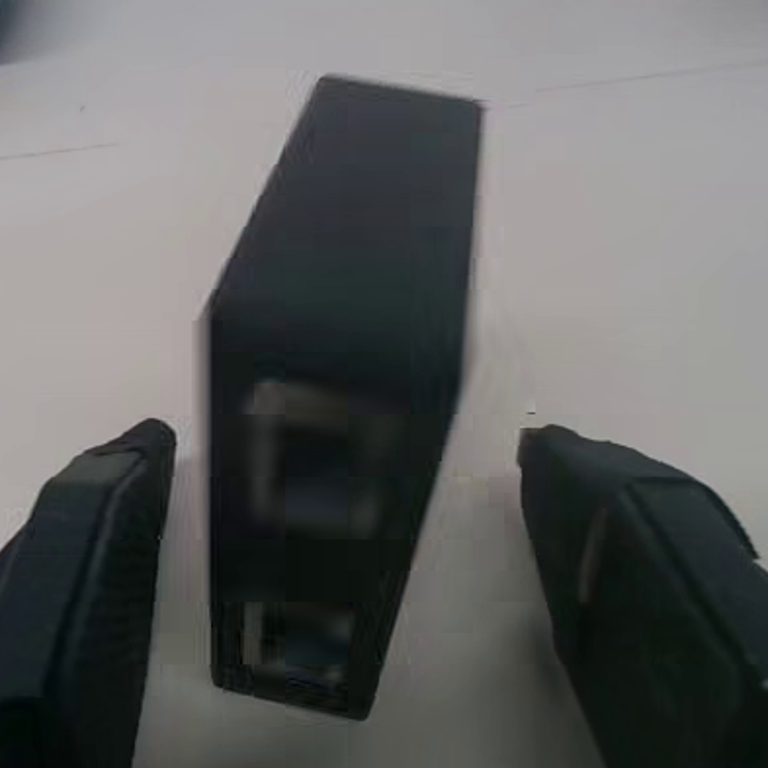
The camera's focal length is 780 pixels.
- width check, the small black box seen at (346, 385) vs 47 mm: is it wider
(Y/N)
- N
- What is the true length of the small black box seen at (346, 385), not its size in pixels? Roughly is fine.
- 76 mm
